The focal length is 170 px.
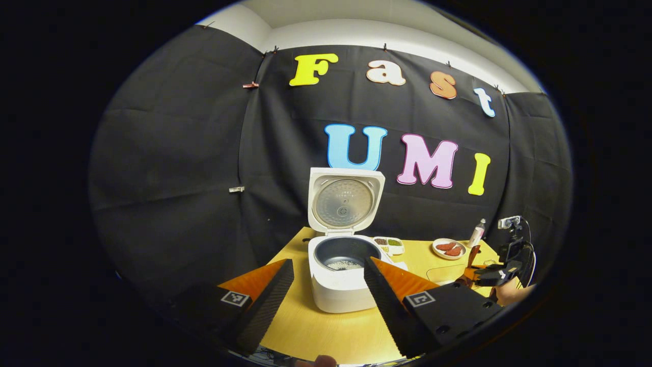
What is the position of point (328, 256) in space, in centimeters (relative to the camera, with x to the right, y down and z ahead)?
(0.4, 26.7, 51.0)

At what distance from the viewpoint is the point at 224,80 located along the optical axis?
573 millimetres

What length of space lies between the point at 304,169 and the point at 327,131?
0.268m

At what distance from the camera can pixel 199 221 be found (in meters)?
0.614

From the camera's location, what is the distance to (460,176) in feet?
2.273

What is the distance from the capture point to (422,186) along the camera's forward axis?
0.762 meters

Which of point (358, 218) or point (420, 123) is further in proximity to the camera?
point (420, 123)

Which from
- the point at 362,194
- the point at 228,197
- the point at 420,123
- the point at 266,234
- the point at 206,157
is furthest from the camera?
the point at 266,234

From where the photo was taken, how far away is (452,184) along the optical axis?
715 mm

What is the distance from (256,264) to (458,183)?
4.786 feet

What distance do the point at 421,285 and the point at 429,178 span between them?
83.9 centimetres

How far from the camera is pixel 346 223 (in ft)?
1.797

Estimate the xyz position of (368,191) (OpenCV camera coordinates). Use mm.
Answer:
(128, 15, 499)

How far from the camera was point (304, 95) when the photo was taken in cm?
77.9

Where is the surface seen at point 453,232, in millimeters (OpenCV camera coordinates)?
(790, 319, 753)

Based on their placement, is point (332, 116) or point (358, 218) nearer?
point (358, 218)

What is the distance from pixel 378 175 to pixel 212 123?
2.700 ft

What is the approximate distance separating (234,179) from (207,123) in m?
0.400

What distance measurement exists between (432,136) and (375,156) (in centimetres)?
35.8

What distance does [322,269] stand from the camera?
0.374 metres

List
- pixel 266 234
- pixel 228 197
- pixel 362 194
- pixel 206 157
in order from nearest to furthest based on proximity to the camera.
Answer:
pixel 362 194, pixel 206 157, pixel 228 197, pixel 266 234

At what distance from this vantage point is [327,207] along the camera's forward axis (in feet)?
1.685

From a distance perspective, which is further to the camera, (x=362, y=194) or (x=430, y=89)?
(x=430, y=89)
